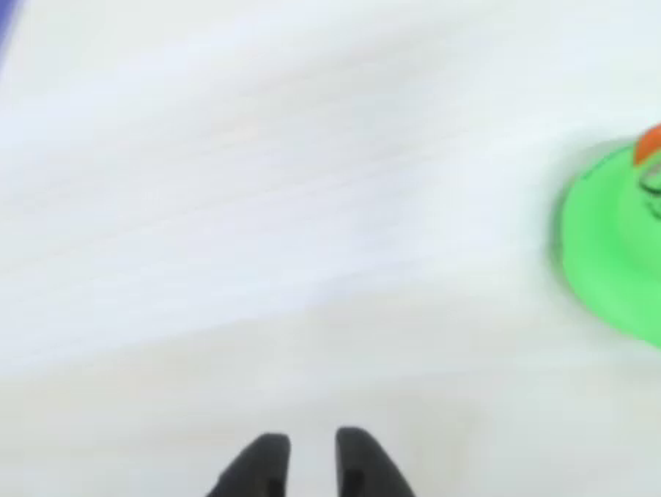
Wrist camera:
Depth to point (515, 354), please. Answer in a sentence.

The z-distance from the camera to point (515, 354) is 17.2 cm.

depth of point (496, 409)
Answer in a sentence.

From where the picture was taken, point (496, 409) is about 17.0 cm away.

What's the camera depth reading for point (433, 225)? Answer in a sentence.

Point (433, 225) sits 18.1 cm from the camera.

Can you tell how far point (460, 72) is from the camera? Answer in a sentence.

The camera sees point (460, 72) at a depth of 18.9 cm.

